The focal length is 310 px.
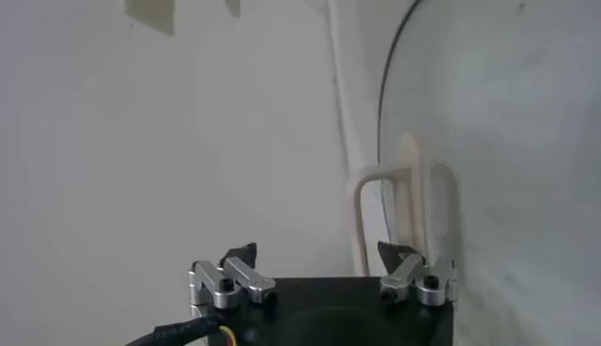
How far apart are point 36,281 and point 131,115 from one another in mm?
366

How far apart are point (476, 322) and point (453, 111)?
0.138 meters

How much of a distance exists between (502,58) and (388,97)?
5.88 inches

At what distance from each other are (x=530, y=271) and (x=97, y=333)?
0.733 m

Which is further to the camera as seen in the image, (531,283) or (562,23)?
(531,283)

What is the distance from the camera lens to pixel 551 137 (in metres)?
0.125

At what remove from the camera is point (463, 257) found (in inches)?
8.08

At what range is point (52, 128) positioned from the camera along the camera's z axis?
0.517 m

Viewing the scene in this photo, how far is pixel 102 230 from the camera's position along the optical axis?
0.562m

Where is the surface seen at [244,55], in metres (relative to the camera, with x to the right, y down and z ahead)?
(-0.094, -0.206, 0.518)

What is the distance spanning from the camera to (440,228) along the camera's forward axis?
25.2 cm

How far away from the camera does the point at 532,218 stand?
142 millimetres

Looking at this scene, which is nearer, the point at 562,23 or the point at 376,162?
the point at 562,23

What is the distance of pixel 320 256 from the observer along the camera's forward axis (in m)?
0.608

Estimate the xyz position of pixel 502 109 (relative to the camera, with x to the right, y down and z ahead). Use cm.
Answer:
(9.8, -3.3, 14.9)

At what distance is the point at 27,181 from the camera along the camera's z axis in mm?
532

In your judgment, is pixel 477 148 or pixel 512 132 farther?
pixel 477 148
